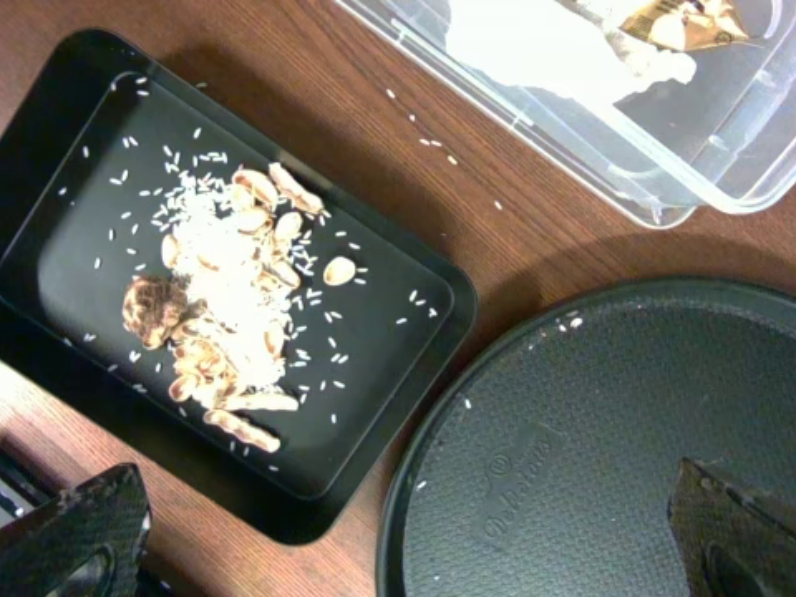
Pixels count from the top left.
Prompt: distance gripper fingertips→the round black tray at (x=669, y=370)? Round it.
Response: approx 29 centimeters

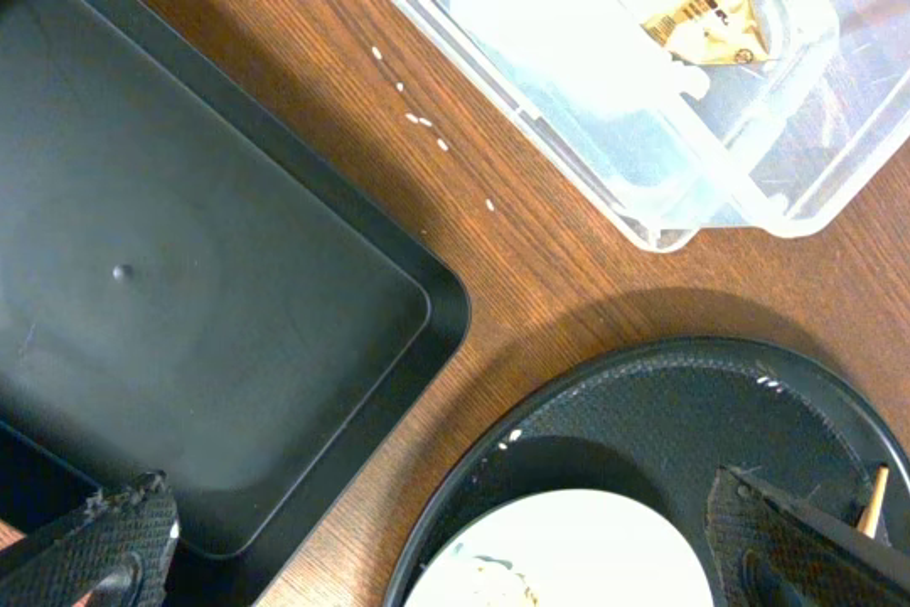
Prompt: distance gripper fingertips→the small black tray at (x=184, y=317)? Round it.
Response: approx 20 centimeters

